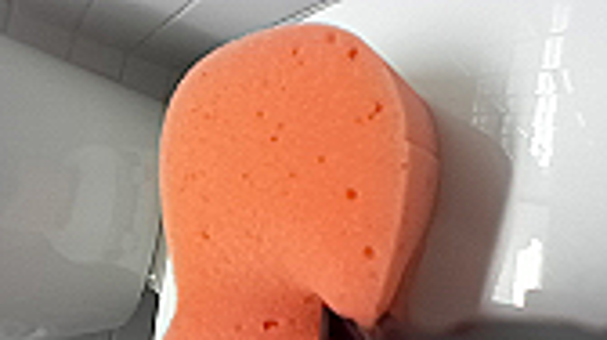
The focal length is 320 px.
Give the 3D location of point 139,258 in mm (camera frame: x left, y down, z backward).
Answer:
(207, 114, -419)

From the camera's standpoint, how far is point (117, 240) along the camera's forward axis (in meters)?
0.395

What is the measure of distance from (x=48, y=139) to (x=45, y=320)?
22.1 cm

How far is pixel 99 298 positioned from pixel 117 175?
16.5cm

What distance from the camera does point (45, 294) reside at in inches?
14.28

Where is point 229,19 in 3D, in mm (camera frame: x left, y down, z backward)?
(75, -175, -360)

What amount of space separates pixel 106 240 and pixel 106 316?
0.124 m

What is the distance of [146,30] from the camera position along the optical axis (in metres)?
0.434

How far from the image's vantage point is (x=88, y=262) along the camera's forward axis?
1.247 ft

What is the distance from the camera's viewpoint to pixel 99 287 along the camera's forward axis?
15.74 inches

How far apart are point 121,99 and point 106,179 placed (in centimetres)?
11.1

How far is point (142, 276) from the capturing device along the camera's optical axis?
0.429 m

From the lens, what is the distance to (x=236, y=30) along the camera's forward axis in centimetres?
38.0

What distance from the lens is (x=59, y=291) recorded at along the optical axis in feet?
1.219

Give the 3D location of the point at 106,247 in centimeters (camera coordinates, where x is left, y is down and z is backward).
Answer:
(23.3, 9.3, -38.9)

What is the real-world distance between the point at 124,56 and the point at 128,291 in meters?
0.377

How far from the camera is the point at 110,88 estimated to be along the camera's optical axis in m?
0.411
